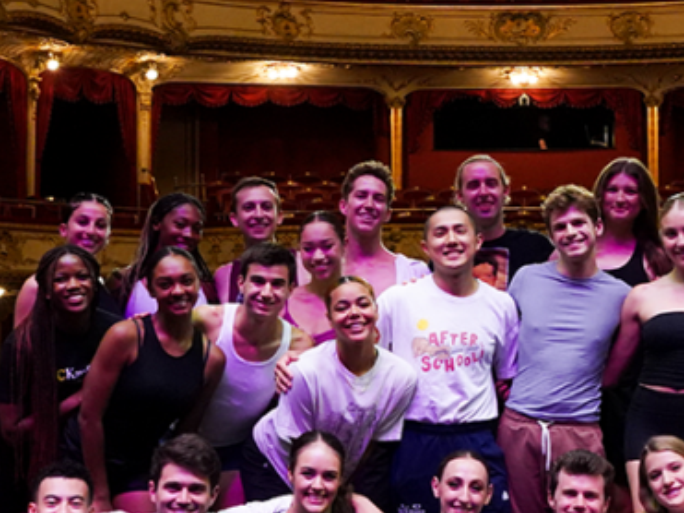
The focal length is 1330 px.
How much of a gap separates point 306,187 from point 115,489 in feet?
46.5

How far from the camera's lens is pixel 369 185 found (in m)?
4.46

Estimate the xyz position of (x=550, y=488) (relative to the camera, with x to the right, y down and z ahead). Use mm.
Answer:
(604, 675, 3809)

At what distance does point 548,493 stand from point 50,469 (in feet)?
4.65

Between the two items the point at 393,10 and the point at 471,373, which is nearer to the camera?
the point at 471,373

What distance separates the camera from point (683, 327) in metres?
3.75

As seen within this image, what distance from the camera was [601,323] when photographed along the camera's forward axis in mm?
3938

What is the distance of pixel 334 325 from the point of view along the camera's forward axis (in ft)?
12.5

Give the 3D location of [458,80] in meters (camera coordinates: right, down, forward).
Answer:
(1.60, -2.41, 18.29)

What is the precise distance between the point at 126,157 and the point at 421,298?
1515cm

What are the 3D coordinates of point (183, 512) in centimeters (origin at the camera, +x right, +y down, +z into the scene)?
(-41, 67, 352)

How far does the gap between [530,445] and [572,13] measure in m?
13.8

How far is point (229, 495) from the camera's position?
409 cm

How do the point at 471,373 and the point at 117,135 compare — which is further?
the point at 117,135

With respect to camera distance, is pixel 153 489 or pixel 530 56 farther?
pixel 530 56

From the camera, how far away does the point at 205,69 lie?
725 inches

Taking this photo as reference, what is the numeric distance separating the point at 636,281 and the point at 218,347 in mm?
1353

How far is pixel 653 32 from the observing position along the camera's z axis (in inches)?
663

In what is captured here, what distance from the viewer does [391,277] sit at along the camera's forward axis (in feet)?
15.1

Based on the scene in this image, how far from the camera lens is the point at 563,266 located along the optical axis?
4.03 metres

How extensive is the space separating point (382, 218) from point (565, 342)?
914 millimetres
